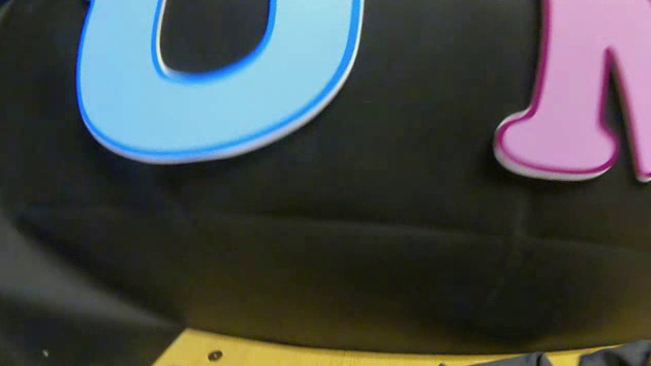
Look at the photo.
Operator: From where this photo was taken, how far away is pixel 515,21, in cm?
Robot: Approximately 20.1cm.
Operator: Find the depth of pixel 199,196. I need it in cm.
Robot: 31.5cm.
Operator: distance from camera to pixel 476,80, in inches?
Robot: Roughly 8.9in from the viewpoint.
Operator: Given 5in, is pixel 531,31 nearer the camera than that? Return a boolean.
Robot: false
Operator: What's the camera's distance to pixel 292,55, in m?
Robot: That's 0.248m.
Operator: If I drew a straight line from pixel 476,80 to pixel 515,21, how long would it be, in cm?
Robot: Roughly 6.9cm.
